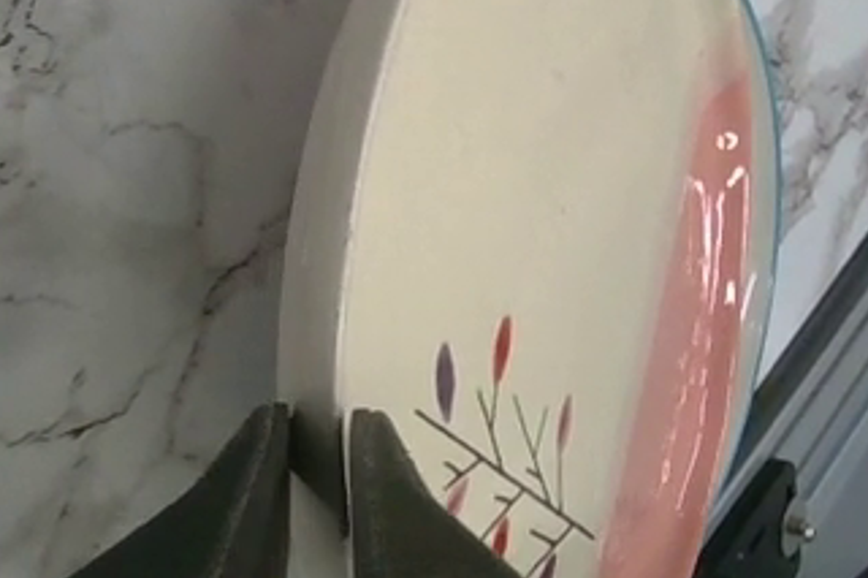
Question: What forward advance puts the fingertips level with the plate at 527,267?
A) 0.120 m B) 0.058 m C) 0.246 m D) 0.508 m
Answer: B)

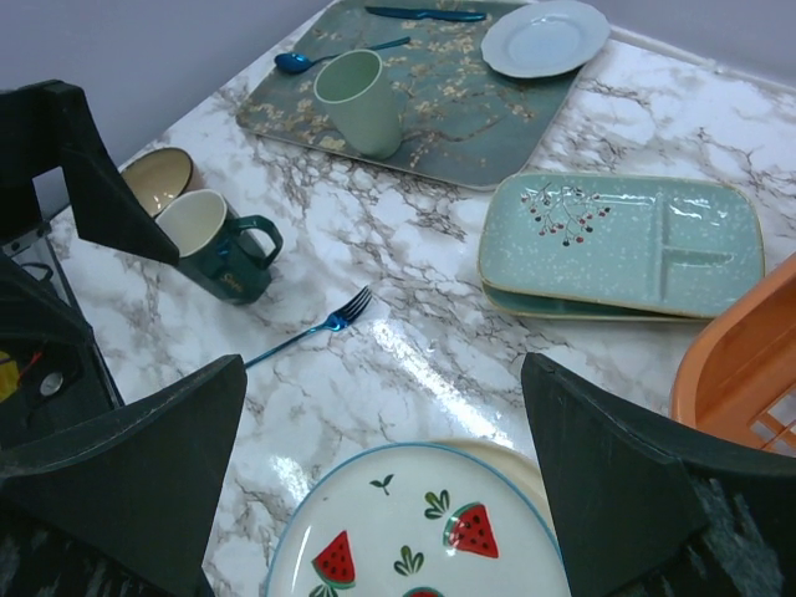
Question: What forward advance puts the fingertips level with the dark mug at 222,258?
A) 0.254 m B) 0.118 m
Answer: A)

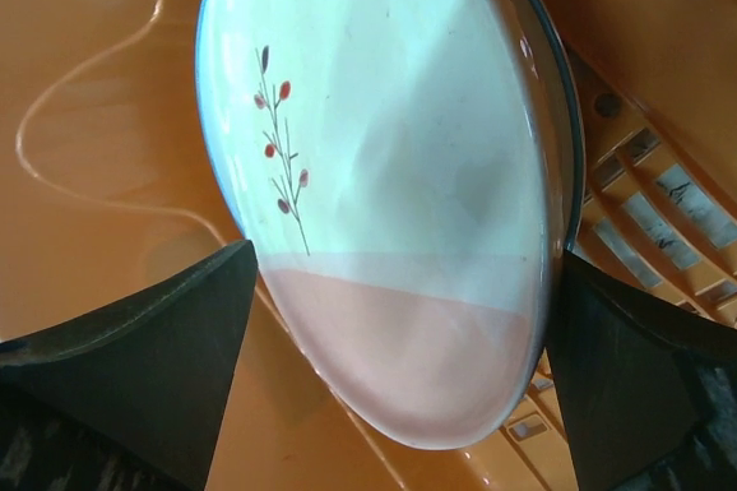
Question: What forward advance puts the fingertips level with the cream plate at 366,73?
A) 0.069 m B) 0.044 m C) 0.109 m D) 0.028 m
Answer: B)

